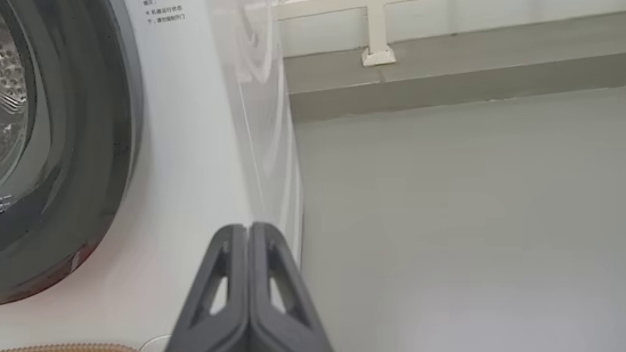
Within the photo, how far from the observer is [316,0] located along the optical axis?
1.340m

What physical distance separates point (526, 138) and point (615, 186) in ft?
0.725

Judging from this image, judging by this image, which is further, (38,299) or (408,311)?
(408,311)

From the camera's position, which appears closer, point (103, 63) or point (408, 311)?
point (103, 63)

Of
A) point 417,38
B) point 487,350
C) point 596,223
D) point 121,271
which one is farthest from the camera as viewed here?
point 417,38

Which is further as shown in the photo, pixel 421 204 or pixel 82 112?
pixel 421 204

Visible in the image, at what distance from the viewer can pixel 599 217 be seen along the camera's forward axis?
2.985 ft

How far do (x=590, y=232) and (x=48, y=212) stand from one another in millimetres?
759

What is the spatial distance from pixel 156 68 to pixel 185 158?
0.264 feet

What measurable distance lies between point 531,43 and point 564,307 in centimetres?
78.5

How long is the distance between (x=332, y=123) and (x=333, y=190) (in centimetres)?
33.3

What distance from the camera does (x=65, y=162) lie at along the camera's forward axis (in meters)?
0.436

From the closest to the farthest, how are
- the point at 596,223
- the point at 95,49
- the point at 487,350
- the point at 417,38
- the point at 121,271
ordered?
1. the point at 95,49
2. the point at 121,271
3. the point at 487,350
4. the point at 596,223
5. the point at 417,38

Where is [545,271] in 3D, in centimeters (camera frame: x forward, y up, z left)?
(81.5, -13.3, -31.3)

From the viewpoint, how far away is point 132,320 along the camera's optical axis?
562 mm

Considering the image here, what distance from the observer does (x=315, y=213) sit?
1.014 m

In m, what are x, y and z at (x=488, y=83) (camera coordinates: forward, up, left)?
(1.292, 0.200, -0.372)

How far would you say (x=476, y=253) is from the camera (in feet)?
2.852

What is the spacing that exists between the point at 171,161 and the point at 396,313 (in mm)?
430

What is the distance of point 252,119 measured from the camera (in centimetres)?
54.1

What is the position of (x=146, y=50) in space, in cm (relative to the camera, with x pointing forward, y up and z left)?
(41.9, 9.7, 13.0)

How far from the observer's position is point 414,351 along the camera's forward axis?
27.84 inches

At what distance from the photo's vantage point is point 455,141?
1.188m
